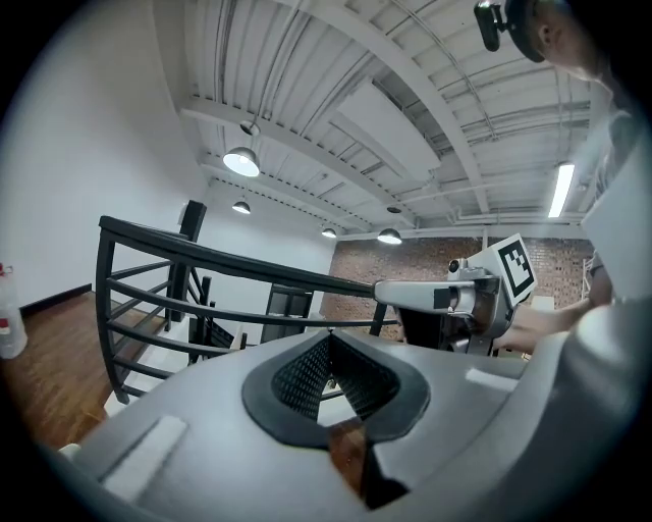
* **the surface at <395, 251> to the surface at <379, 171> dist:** 2.58 metres
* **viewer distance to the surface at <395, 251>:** 4.48 metres
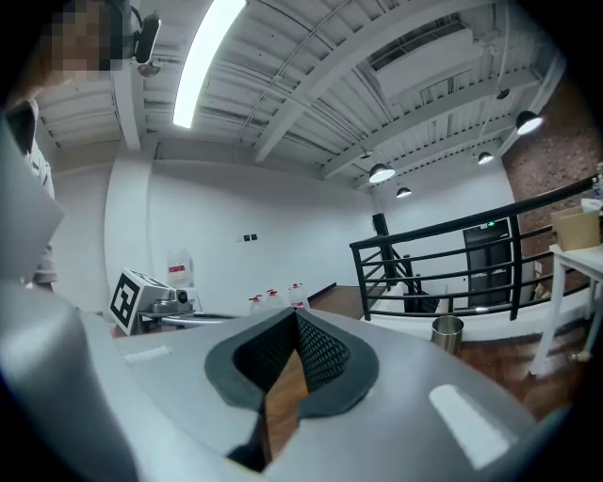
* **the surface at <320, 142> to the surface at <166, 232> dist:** 3.06 metres
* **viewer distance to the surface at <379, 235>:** 1.97 metres
